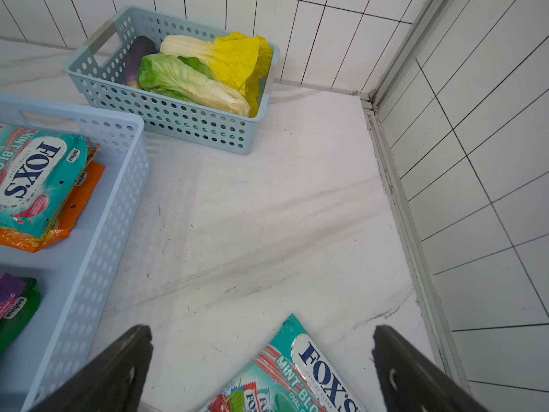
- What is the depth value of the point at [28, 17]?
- around 43.3 centimeters
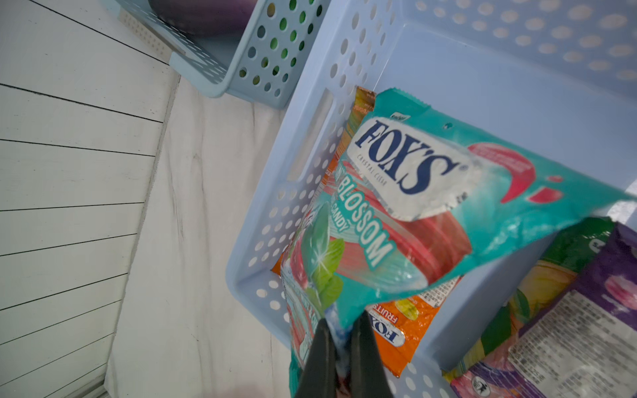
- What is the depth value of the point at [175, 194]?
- around 30.0 centimeters
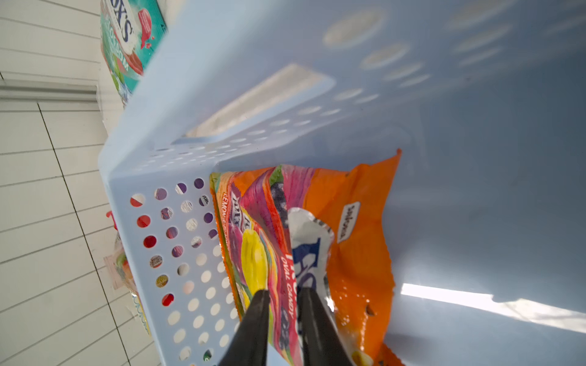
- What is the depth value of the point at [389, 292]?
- around 9.2 centimeters
